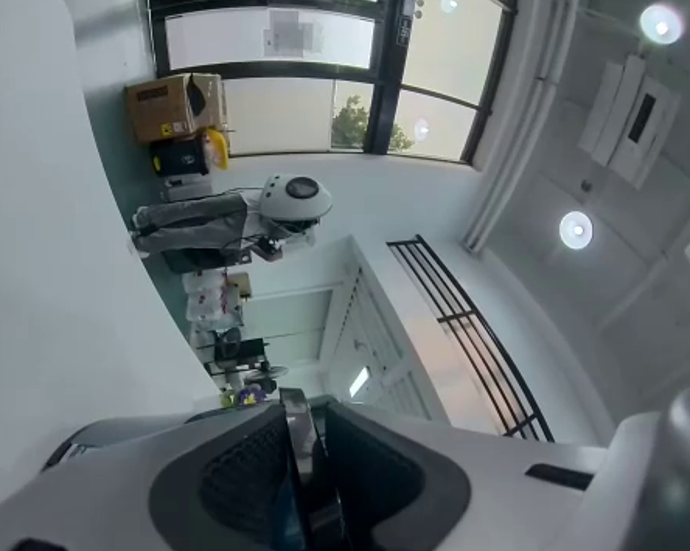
What's the 3D distance pixel column 515, row 292 to pixel column 167, row 160?
About 17.2 ft.
How far away does pixel column 111, row 143 sit from the point where this was shot?
About 3.3 ft.
Okay, pixel column 359, row 312 versus pixel column 167, row 160: which one's closer to the camera?
Pixel column 167, row 160.
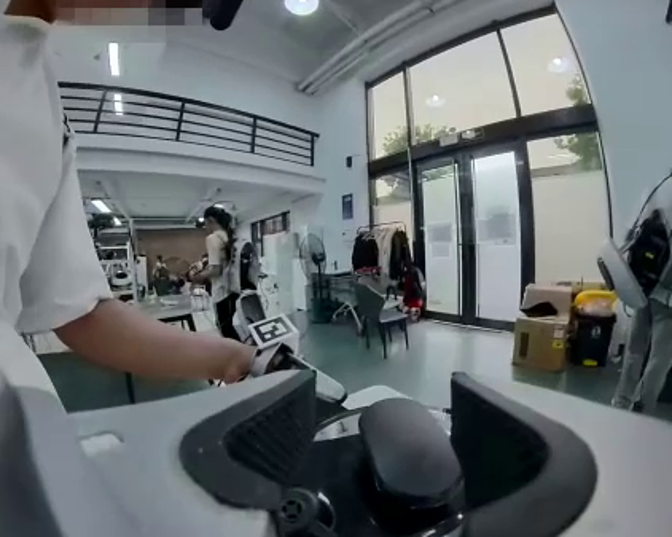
What's the 3D distance pixel column 196, row 166 to pixel column 586, row 141?
About 18.1 ft.
How far away does pixel column 244, row 180 sit from the point where this was shot?
About 13.6 ft.
Okay, pixel column 461, row 42 versus pixel column 449, row 365: which one's closer to the camera?
Pixel column 449, row 365.
